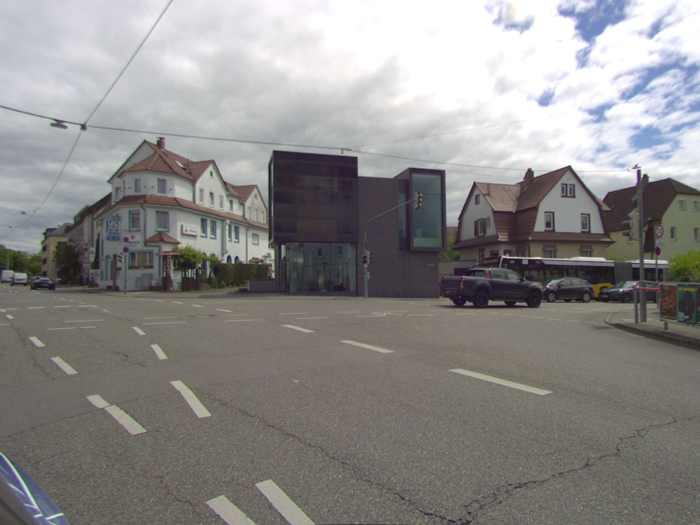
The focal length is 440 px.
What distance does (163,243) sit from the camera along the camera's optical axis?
123 feet

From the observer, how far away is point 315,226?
101 feet

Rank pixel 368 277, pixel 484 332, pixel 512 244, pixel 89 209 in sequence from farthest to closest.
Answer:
1. pixel 89 209
2. pixel 512 244
3. pixel 368 277
4. pixel 484 332

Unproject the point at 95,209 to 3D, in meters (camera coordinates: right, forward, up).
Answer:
(-35.07, 61.51, 7.17)

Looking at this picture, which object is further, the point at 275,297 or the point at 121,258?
the point at 121,258

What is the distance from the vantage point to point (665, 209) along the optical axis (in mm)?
39711

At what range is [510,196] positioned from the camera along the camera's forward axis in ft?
133

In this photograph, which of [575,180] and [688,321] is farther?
[575,180]

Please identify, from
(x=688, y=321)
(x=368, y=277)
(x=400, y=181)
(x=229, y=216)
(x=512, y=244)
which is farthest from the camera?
(x=229, y=216)

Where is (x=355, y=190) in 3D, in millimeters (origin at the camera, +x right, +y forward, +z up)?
(409, 31759, 5108)

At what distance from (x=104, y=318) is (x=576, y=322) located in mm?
14986

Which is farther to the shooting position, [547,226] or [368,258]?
[547,226]

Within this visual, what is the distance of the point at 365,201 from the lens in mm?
32462

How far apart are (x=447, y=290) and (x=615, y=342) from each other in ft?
31.2

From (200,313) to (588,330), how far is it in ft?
41.2

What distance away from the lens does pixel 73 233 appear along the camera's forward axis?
76.4m

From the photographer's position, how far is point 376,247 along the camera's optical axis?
107ft

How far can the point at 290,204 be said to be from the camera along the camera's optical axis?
1199 inches

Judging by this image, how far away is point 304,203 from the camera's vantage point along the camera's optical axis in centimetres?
3079

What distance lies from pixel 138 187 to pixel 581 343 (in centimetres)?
3887

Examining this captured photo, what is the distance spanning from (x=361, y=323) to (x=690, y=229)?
4262 centimetres

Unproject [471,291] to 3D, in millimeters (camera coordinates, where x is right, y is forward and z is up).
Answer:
(5490, 19536, -1260)

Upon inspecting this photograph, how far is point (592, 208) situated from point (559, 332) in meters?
31.3
